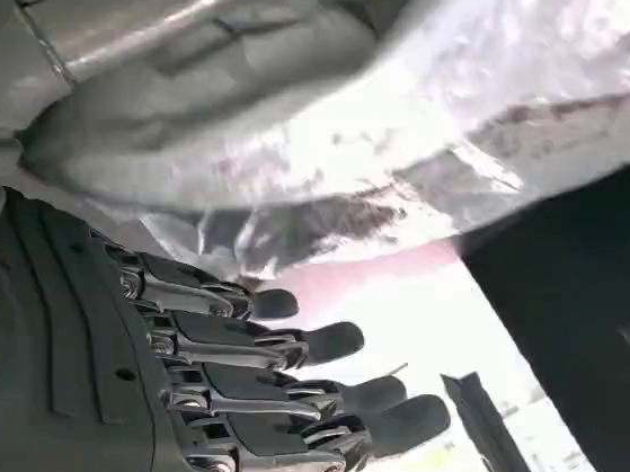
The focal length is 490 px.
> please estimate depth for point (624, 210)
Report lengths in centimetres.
Estimated at 29.0 cm.
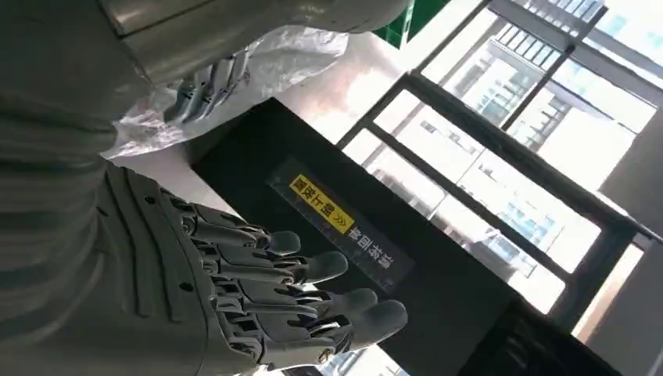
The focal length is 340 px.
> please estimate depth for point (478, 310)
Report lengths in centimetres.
Estimated at 37.3 cm.
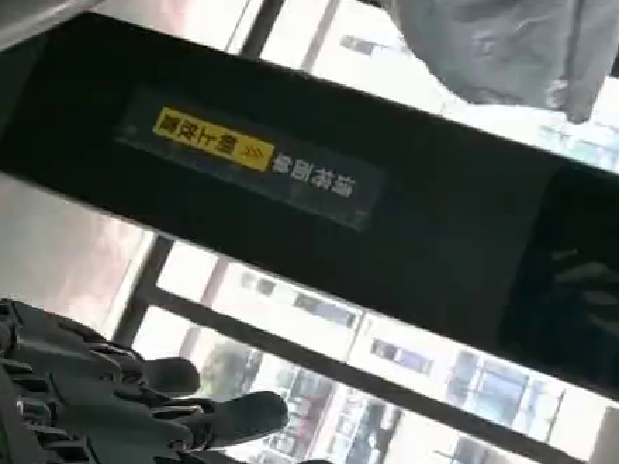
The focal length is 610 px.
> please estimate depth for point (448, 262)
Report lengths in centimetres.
Estimated at 43.1 cm.
